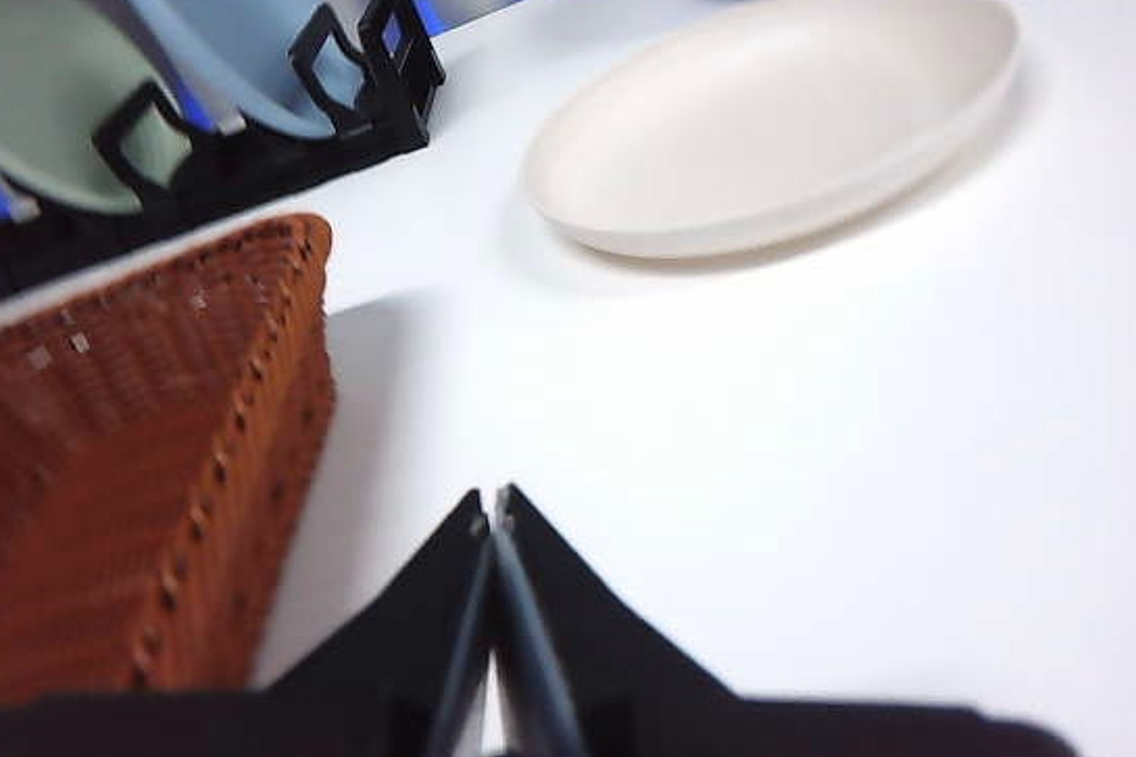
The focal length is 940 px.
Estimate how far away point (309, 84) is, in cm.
57.8
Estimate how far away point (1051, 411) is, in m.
0.242
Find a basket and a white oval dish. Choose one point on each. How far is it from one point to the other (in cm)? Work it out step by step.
Basket: pixel (63, 503), depth ≈ 39.2 cm
White oval dish: pixel (782, 109), depth ≈ 41.7 cm
Difference across the image ≈ 35.1 cm
Depth difference = 41.7 - 39.2 = 2.5 cm
Total distance = sqrt(difference across the image^2 + depth difference^2) = sqrt(35.1^2 + 2.5^2) = 35.2 cm
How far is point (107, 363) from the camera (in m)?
0.405
